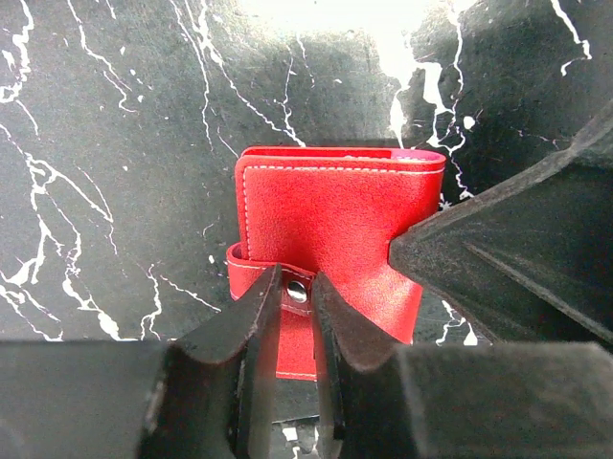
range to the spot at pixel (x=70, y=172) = 15 centimetres
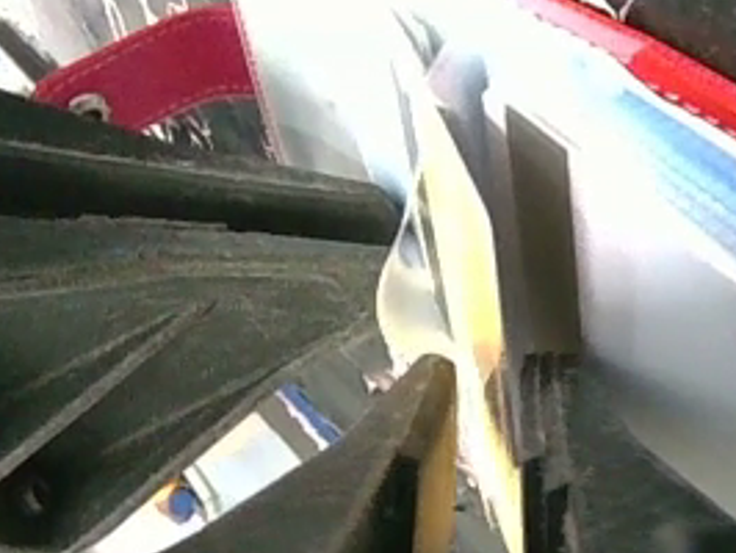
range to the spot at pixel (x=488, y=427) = 17 centimetres
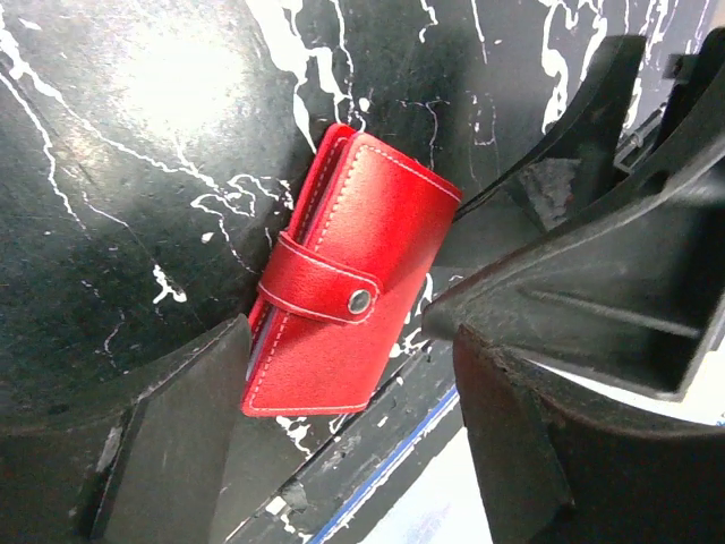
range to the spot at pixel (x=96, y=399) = 8 centimetres
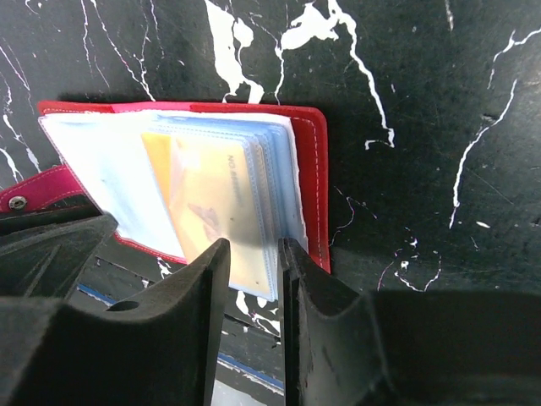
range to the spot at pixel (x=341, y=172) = 13 centimetres
